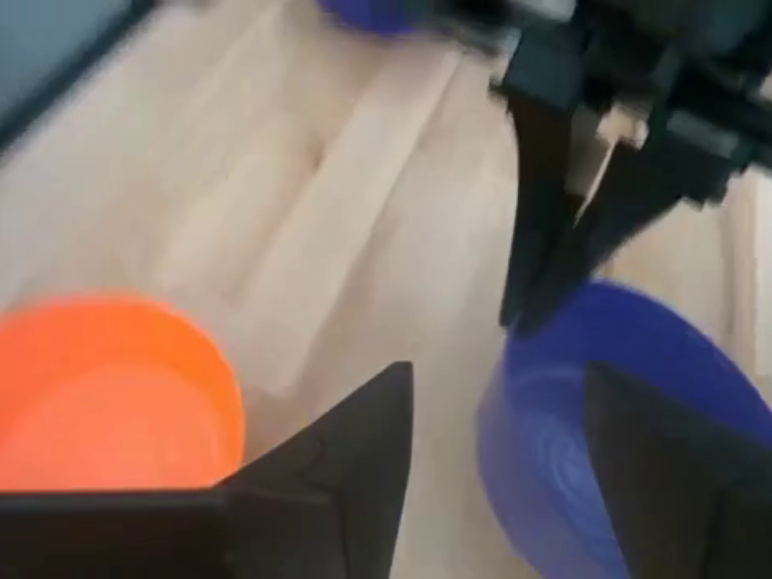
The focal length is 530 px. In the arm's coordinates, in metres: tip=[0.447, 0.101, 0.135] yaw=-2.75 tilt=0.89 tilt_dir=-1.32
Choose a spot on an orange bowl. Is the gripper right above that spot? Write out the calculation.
Orange bowl: at (94, 401)
Spot straight below the gripper: (423, 492)
Gap right in the image ≈ -0.145 m
Gap up in the image ≈ 0.033 m
Image right, in the arm's axes = (cos(yaw), sin(yaw)) = (cos(-2.75), sin(-2.75)) = (-0.924, -0.382)
Image up, in the arm's axes = (-sin(yaw), cos(yaw)) = (0.382, -0.924)
Move = gap right × image right + gap up × image up = -0.145 × (-0.924, -0.382) + 0.033 × (0.382, -0.924) = (0.147, 0.025) m
New position = tip + move = (0.447, 0.101) + (0.147, 0.025) = (0.594, 0.126) m
Length of the move = √(0.147² + 0.025²) = 0.149 m
Lined up (within 0.02 m)? 0.149 ≥ 0.02, so no
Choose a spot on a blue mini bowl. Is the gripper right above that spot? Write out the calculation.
Blue mini bowl: at (615, 328)
Spot straight below the gripper: (423, 492)
Gap right in the image ≈ 0.061 m
Gap up in the image ≈ 0.048 m
Image right, in the arm's axes = (cos(yaw), sin(yaw)) = (cos(-2.75), sin(-2.75)) = (-0.924, -0.382)
Image up, in the arm's axes = (-sin(yaw), cos(yaw)) = (0.382, -0.924)
Move = gap right × image right + gap up × image up = 0.061 × (-0.924, -0.382) + 0.048 × (0.382, -0.924) = (-0.038, -0.068) m
New position = tip + move = (0.447, 0.101) + (-0.038, -0.068) = (0.409, 0.033) m
Length of the move = √((-0.038)² + (-0.068)²) = 0.078 m
Lined up (within 0.02 m)? 0.078 ≥ 0.02, so no
